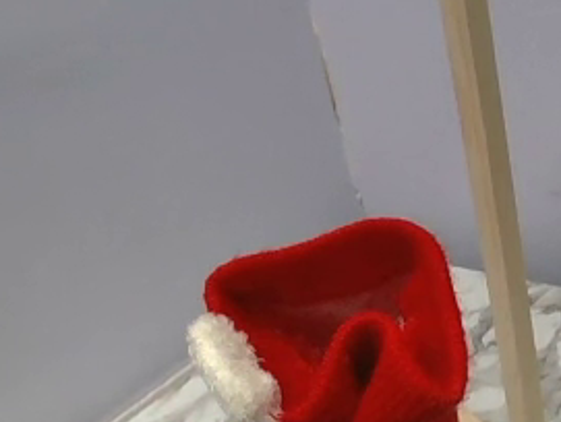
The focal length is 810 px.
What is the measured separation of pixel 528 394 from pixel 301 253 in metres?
0.352

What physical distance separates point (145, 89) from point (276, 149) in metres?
0.161

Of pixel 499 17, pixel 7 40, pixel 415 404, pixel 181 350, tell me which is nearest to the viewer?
pixel 415 404

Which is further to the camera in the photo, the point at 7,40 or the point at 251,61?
the point at 251,61

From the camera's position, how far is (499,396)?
24.26 inches

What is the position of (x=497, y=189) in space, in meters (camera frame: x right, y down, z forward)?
(0.110, -0.012, 0.408)

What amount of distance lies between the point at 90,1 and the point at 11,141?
130mm

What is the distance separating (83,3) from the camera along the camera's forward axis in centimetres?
69.8

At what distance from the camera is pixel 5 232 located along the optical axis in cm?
66.8

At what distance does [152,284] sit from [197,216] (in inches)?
3.10

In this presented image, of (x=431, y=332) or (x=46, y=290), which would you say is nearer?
(x=431, y=332)

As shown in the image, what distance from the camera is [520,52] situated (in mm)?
710

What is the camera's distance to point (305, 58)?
86.8cm

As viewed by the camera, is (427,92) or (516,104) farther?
(427,92)

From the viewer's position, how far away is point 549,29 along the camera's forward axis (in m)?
0.681

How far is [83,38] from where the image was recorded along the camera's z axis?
70.0 centimetres

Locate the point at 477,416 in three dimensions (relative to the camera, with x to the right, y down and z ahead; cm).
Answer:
(15.1, 15.8, 60.3)

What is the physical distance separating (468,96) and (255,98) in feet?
1.457

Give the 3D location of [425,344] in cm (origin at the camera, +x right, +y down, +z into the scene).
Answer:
(2.2, 2.1, 12.3)

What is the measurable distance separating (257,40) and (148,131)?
153mm

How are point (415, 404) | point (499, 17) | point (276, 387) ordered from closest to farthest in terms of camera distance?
1. point (415, 404)
2. point (276, 387)
3. point (499, 17)

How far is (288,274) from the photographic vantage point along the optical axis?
145mm

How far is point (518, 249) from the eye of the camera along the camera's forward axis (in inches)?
16.69
